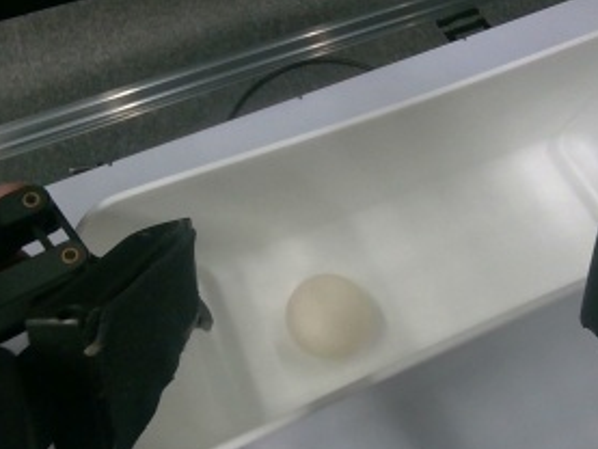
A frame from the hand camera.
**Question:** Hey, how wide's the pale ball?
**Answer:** about 5.1 cm

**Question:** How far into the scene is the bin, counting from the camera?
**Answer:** about 28.3 cm

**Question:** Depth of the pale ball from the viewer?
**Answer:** about 25.3 cm

